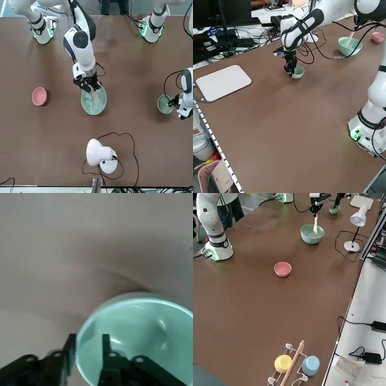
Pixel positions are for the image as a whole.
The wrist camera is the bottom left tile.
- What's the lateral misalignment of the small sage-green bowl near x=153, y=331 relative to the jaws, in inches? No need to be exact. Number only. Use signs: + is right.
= 3
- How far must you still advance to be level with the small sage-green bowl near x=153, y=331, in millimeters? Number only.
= 25
